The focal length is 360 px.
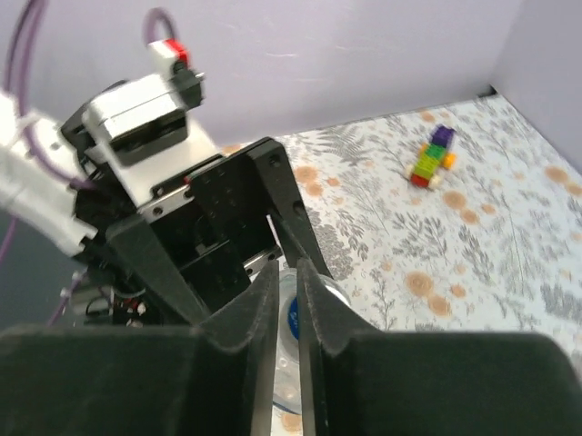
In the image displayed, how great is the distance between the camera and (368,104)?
0.787m

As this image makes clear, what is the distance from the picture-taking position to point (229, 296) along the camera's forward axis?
0.101 metres

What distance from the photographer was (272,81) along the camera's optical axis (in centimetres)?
68.7

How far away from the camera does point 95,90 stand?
0.616 metres

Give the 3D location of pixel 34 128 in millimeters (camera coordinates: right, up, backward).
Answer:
(-224, 81, -307)

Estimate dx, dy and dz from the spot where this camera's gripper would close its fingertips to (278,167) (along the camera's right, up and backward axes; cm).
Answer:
(-0.6, 5.2, -6.7)

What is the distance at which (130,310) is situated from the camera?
0.513 meters

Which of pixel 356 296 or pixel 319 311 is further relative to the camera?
pixel 356 296

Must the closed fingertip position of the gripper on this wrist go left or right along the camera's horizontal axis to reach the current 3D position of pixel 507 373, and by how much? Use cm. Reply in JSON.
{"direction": "right", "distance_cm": 2.1}

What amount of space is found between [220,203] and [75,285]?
17.68 inches

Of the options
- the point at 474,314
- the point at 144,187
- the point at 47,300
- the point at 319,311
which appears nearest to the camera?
the point at 319,311

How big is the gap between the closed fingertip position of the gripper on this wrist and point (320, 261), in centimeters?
7.4

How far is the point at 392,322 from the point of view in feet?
1.613

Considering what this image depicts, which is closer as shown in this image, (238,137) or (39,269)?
(39,269)

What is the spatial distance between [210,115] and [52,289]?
0.415m

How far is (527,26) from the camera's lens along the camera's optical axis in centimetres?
68.6

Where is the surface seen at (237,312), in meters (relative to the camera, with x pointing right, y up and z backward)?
(-0.014, -0.023, -0.090)

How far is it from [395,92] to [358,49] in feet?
0.486

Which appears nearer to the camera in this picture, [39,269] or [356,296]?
[356,296]

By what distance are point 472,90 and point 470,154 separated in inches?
9.76

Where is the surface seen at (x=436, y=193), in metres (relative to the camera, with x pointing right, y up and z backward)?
(0.253, 0.051, -0.623)

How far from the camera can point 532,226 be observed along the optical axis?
1.879 ft

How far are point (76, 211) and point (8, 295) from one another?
0.356 meters

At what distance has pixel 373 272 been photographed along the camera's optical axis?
0.538 m

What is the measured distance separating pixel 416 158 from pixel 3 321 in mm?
730

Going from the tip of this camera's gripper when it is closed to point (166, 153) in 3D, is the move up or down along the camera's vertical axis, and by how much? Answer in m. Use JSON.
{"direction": "up", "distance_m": 0.060}

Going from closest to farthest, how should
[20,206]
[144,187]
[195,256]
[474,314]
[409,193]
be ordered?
1. [144,187]
2. [195,256]
3. [20,206]
4. [474,314]
5. [409,193]
